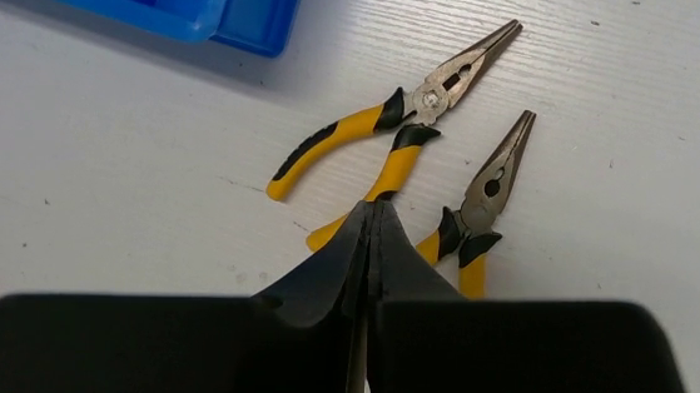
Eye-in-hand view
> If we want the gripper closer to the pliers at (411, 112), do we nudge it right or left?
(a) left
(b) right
b
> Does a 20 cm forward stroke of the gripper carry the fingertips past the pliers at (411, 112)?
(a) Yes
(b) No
a
